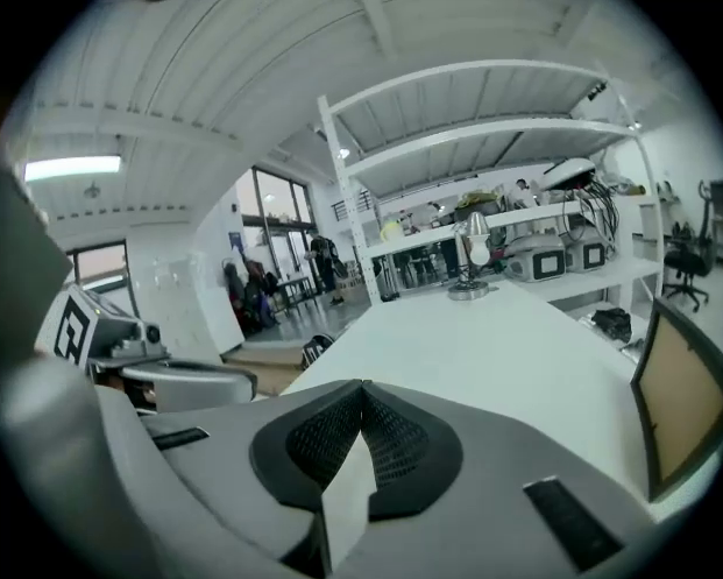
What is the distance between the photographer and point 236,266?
9.316ft

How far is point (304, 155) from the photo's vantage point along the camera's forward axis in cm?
457.0

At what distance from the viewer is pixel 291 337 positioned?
2.280 m

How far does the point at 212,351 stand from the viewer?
7.223 feet

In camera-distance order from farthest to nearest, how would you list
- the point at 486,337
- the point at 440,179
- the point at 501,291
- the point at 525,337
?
1. the point at 440,179
2. the point at 501,291
3. the point at 486,337
4. the point at 525,337

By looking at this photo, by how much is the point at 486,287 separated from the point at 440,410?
603 mm

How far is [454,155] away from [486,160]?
0.306m

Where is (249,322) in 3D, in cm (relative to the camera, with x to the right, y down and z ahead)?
(-220.7, 63.8, 312.1)

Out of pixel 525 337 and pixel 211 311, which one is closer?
pixel 525 337

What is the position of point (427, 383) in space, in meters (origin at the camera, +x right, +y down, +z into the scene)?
(0.104, 0.149, 0.248)

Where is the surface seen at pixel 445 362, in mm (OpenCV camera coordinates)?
(150, 131, 284)

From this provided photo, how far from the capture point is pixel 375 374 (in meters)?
0.315

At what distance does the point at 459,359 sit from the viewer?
0.915 feet

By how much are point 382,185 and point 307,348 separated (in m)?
1.491

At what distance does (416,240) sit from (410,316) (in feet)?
1.158

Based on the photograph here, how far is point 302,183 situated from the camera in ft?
18.491

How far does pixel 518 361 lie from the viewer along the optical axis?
0.687 feet

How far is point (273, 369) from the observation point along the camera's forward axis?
1827 millimetres

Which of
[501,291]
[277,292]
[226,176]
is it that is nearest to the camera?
[501,291]

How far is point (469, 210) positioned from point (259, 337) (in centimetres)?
328.8

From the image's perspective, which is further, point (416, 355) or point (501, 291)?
point (501, 291)

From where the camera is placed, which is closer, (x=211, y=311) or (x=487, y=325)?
(x=487, y=325)

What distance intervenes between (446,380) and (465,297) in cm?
39.1
